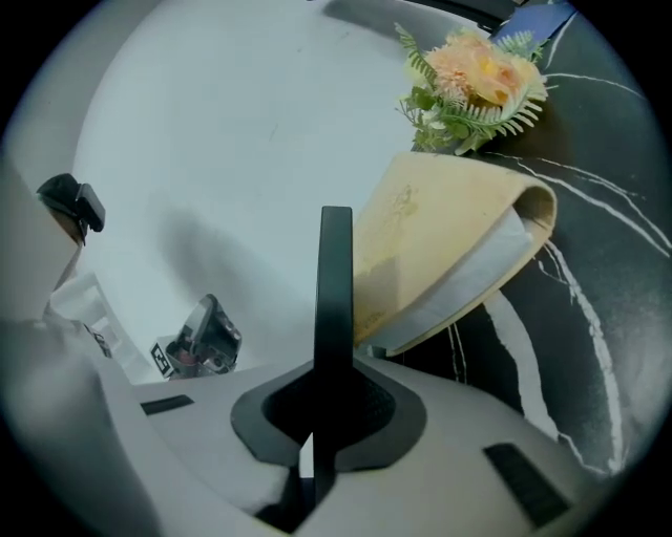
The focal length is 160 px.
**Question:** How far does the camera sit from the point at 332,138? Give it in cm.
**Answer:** 30.9 centimetres.

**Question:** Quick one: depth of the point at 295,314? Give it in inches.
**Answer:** 17.8 inches.

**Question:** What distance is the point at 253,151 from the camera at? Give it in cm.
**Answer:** 30.3 centimetres.

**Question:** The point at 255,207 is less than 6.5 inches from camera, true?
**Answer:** No.

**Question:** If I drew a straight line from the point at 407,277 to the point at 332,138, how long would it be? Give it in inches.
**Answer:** 15.0 inches.

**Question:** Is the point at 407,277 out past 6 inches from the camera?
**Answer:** No.

